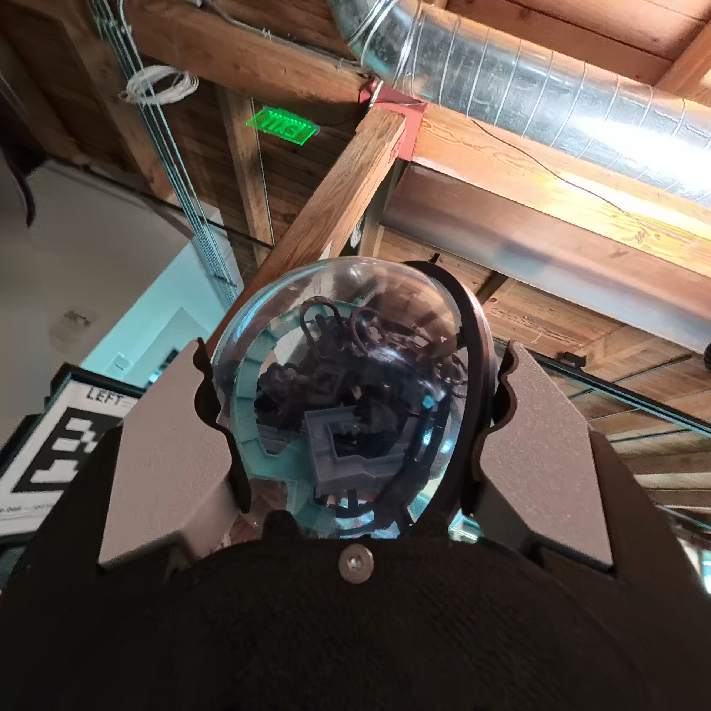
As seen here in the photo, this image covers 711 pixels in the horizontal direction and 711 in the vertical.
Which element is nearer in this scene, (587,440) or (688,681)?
(688,681)

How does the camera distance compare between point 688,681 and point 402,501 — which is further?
point 402,501

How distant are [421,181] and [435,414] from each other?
1832mm

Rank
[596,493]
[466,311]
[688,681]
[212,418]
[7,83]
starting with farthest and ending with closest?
1. [7,83]
2. [466,311]
3. [212,418]
4. [596,493]
5. [688,681]

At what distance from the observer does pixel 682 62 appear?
1353mm

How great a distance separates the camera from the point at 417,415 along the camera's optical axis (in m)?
0.115

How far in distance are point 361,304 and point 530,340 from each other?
3.793 m

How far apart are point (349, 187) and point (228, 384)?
1314 mm

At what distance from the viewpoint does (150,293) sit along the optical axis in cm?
300.8

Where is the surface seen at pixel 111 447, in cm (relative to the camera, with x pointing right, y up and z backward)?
(-6.0, -2.3, -7.3)

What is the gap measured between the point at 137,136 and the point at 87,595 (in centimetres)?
397.9

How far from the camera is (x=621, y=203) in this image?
4.836 feet

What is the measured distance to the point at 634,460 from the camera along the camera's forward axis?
4.737 metres

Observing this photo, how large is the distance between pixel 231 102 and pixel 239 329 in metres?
2.791

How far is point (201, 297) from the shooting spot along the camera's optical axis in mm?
3789

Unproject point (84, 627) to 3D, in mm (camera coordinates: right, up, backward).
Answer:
(-41, -42, -46)

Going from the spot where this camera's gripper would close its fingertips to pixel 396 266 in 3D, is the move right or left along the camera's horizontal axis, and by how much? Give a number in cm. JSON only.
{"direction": "right", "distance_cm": 1.9}

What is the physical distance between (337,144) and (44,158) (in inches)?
143.17

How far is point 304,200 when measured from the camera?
2.894m

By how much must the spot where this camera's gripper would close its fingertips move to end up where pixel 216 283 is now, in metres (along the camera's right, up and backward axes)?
(-1.834, 0.933, -3.771)

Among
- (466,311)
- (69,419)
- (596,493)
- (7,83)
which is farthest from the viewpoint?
(7,83)

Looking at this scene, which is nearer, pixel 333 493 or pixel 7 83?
pixel 333 493

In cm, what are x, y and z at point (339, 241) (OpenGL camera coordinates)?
(-6.8, 47.0, -122.6)

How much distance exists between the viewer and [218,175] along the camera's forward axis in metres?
3.040

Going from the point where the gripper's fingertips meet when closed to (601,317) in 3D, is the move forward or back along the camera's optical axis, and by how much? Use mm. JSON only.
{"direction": "forward", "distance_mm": 2607}

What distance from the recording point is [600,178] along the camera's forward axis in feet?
4.710

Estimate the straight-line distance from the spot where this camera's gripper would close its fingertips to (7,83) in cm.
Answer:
465.1
